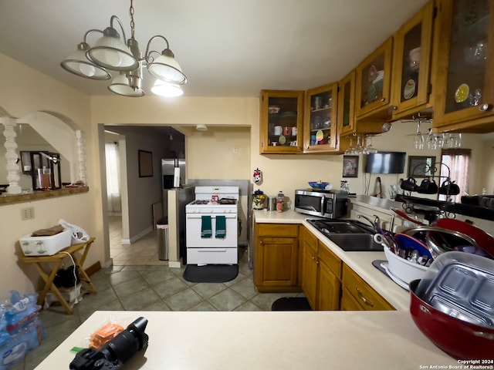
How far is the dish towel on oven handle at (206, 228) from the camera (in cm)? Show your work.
Edge pixels: (206, 215), (206, 238)
True span ≈ 32.1 cm
Span in pixels = 238 - 215 = 23 px
Focal length ≈ 190 px
Depth = focal length * true span / span in pixels = 190 * 32.1 / 23 = 265.2 cm
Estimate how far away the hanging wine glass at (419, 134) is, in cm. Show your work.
Edge pixels: (420, 121), (418, 149)
True span ≈ 22.6 cm
Span in pixels = sqrt((420 - 418)^2 + (149 - 121)^2) = 28 px
Depth = focal length * true span / span in pixels = 190 * 22.6 / 28 = 153.4 cm
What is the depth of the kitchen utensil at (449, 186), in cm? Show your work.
Edge pixels: (438, 188), (460, 188)
True span ≈ 17.9 cm
Span in pixels = 460 - 438 = 22 px
Depth = focal length * true span / span in pixels = 190 * 17.9 / 22 = 154.6 cm
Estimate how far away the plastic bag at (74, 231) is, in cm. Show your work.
Edge pixels: (62, 219), (79, 243)
True span ≈ 32.6 cm
Span in pixels = sqrt((79 - 62)^2 + (243 - 219)^2) = 29 px
Depth = focal length * true span / span in pixels = 190 * 32.6 / 29 = 213.6 cm
